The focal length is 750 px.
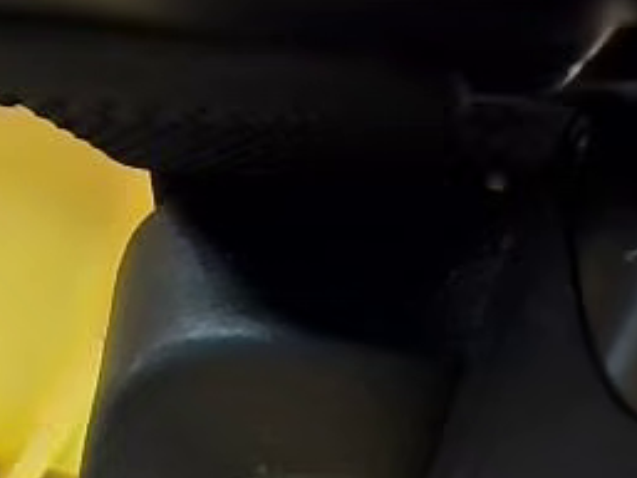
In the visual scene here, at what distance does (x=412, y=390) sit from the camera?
2.89 inches

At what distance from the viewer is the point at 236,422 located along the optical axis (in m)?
0.08

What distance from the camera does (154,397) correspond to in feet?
0.25

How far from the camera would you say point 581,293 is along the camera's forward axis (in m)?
0.06

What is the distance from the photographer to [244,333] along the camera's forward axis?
0.239ft

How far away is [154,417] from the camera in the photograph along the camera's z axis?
76mm

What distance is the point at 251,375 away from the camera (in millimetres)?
74

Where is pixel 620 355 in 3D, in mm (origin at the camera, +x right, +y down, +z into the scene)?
(24, 9, 57)

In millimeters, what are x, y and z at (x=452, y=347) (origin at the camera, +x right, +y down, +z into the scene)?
(13, 11, 73)

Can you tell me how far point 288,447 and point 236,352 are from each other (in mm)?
13

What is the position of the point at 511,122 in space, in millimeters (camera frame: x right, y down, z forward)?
(16, -9, 63)

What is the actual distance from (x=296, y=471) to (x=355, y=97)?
4.0cm

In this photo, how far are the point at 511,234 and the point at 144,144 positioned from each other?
0.111 feet

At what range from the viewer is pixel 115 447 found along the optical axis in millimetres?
78

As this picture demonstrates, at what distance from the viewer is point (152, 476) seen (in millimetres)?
79

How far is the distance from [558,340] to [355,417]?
24 millimetres
